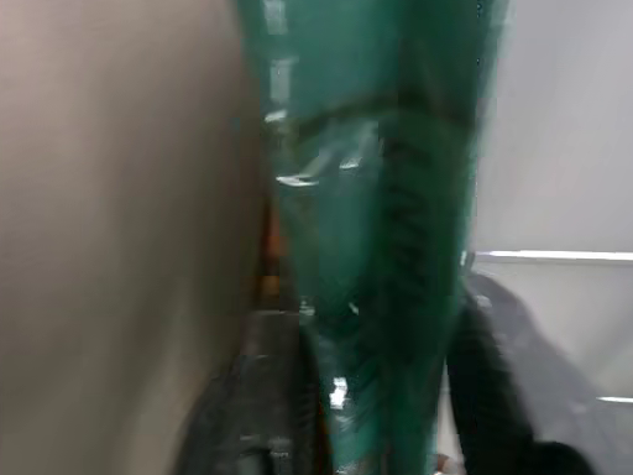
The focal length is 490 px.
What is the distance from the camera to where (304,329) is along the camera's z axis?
69 mm

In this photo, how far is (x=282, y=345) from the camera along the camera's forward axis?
6.8 cm

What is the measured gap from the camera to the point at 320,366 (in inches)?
2.76

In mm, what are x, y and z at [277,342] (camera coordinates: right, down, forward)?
(-5, 15, 69)

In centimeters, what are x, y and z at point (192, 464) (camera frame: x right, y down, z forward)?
(-1.5, 2.8, 5.9)

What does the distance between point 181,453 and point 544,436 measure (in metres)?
0.04

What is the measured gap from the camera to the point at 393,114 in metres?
0.06

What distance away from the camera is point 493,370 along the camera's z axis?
62mm

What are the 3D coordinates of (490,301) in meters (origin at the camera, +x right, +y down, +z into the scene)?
(0.025, 0.009, 0.070)

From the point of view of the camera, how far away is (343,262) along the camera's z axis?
0.213ft

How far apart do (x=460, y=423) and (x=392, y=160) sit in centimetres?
4.0

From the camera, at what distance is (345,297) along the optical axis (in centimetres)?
6.7

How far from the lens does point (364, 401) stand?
0.248 feet

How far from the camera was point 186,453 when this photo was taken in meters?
0.06

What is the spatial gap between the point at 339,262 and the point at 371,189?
0.034 feet
